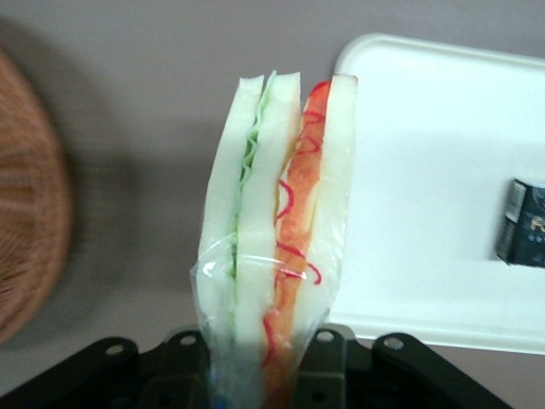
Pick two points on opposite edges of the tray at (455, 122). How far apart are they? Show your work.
Actual span ≈ 27.6 cm
Opposite edges: (481, 347), (508, 54)
Apparent span = sqrt((508 - 481)^2 + (347 - 54)^2) = 294 px
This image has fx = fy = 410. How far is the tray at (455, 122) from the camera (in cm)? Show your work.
Depth = focal length * actual span / apparent span = 410 * 27.6 / 294 = 38.5 cm
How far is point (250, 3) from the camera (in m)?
0.33
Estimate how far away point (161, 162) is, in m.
0.35
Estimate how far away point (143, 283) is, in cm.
37.1
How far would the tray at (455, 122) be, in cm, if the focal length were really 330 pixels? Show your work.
Depth = focal length * actual span / apparent span = 330 * 27.6 / 294 = 31.0 cm
